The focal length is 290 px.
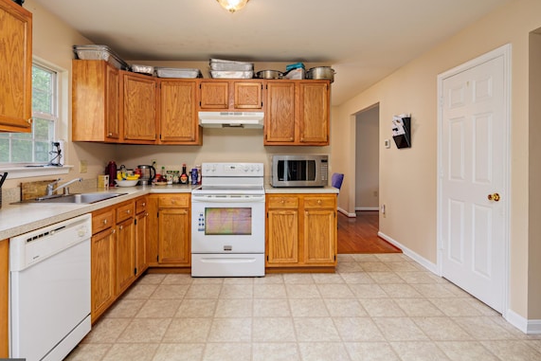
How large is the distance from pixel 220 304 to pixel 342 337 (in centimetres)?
102

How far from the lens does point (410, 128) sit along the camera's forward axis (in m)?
3.67

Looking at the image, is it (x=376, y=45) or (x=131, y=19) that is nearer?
(x=131, y=19)

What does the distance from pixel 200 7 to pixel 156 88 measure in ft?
3.89

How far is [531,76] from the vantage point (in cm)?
209

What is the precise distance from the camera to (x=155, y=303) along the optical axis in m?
2.48

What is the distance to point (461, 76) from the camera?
274 cm

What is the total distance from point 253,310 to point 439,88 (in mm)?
2828

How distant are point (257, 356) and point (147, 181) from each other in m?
2.44

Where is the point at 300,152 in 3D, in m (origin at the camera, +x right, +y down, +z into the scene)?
(0.37, -0.36, 3.66)

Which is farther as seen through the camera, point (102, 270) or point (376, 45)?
point (376, 45)

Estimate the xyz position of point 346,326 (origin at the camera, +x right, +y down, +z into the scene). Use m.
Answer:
(0.55, 1.07, 2.17)

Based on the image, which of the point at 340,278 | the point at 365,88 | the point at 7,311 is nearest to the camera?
the point at 7,311

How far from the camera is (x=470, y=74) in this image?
2640mm

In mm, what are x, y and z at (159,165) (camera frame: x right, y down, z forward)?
(-1383, -191, 3615)

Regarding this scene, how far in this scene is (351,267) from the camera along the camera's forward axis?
3.41m

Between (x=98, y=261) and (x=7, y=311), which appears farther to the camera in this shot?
(x=98, y=261)

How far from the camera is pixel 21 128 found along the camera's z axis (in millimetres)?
1807

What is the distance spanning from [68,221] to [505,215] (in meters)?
3.06

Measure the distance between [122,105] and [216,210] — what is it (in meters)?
1.49

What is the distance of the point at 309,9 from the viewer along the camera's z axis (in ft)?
8.01

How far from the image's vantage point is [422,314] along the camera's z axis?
7.77ft

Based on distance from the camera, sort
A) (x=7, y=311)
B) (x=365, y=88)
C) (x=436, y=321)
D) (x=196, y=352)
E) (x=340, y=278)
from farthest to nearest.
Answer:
(x=365, y=88) → (x=340, y=278) → (x=436, y=321) → (x=196, y=352) → (x=7, y=311)
